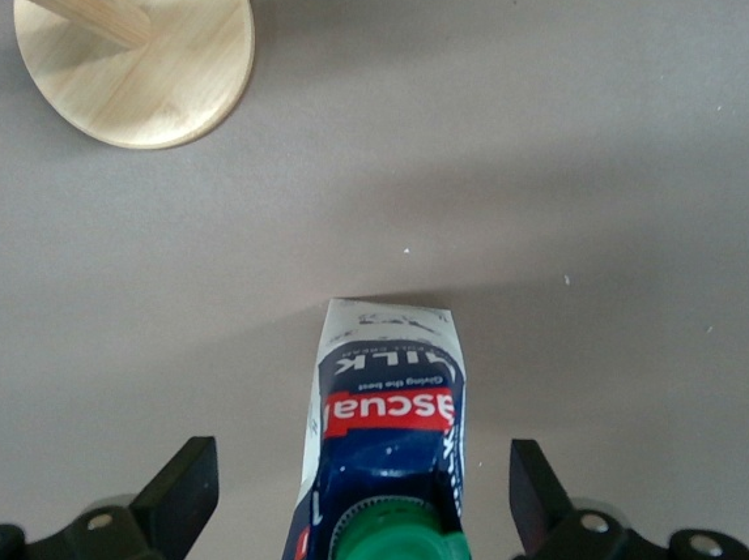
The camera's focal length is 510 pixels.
Distance from the fingertips to the green cap at pixel x=392, y=546: 0.043m.
